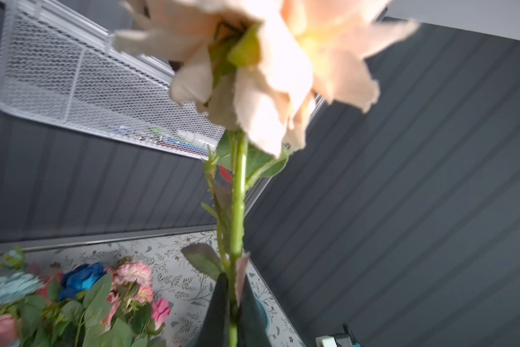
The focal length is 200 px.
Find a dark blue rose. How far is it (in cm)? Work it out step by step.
Location: (77, 280)
Edges: (72, 270), (85, 289)
Size in the image = √((85 - 72)² + (289 - 270)²) = 23 px
Real size ≈ 3.7 cm
Depth = focal length · real size / size in the image = 200 · 3.7 / 23 = 32.2 cm
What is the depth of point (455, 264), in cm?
50.1
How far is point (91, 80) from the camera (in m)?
0.334
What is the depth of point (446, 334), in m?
0.496
